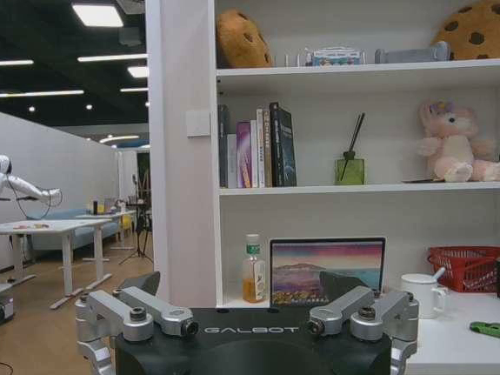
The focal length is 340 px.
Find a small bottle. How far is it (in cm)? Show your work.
Pixel: (253, 264)
Edges: (243, 268), (264, 268)
Apparent size = 264 − 243 = 21 px
Actual size ≈ 6.4 cm
Distance from the camera = focal length × actual size / apparent size = 340 × 6.4 / 21 = 103.6 cm
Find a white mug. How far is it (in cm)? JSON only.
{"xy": [422, 285], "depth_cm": 86.1}
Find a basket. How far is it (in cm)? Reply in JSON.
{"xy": [470, 266], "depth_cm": 102.6}
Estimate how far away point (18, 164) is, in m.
4.73
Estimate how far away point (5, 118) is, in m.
3.65
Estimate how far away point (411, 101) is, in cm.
118.0
